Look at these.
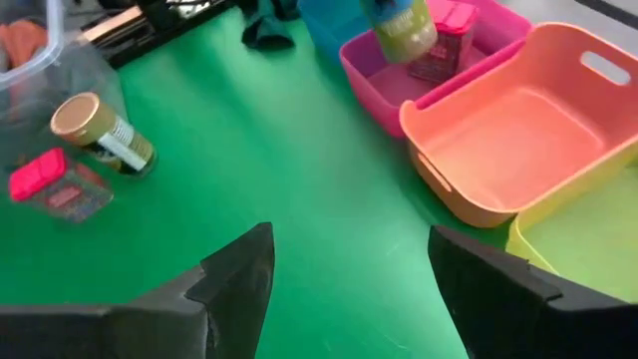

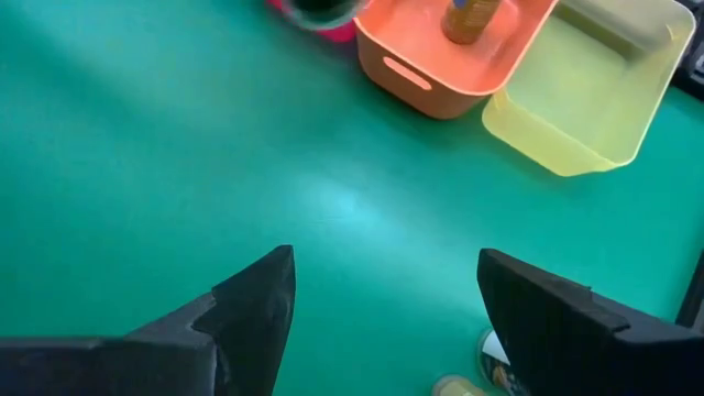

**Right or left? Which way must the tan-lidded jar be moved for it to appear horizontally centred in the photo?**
Left

